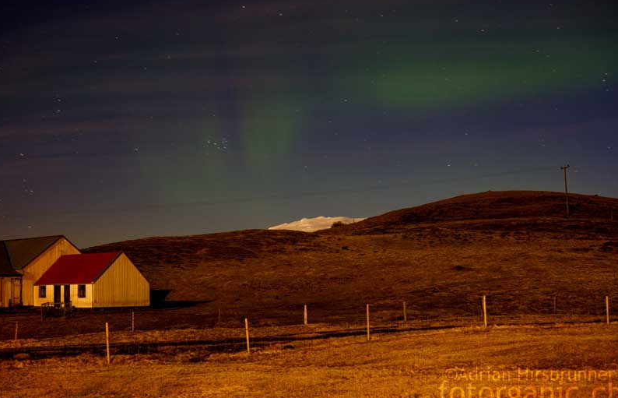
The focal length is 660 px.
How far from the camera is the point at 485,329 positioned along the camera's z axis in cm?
3094

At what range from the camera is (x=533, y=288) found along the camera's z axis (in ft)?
179

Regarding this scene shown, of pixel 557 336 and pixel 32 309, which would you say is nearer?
pixel 557 336

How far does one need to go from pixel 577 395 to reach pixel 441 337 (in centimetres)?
1305

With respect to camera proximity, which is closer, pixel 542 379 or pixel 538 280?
pixel 542 379

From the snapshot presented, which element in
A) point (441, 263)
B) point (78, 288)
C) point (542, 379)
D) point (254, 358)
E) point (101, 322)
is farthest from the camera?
point (441, 263)

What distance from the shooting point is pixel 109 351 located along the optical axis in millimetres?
26494

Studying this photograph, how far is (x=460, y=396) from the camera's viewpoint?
15596 mm

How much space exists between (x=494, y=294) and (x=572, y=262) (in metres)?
18.2

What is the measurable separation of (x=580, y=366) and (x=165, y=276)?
61.3m

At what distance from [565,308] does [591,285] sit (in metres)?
9.58

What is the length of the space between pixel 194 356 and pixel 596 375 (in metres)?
14.4

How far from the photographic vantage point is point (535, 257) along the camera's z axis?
70486 mm

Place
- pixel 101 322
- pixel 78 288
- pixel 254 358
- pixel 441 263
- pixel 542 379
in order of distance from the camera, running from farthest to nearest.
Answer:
pixel 441 263, pixel 78 288, pixel 101 322, pixel 254 358, pixel 542 379

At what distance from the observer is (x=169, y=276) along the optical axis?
75170 mm

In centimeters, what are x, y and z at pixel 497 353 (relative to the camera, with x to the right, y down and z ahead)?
(640, 526, 2235)

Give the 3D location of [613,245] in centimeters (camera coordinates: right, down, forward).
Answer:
(3467, 532, 7507)

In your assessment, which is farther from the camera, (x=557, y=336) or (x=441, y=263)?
(x=441, y=263)

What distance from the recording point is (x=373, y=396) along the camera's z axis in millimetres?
16062

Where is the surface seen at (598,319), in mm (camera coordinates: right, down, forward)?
(15904, 6621, 36160)

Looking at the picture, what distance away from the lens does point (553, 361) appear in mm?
20286

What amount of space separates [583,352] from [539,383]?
566 cm

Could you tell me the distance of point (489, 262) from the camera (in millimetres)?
69727
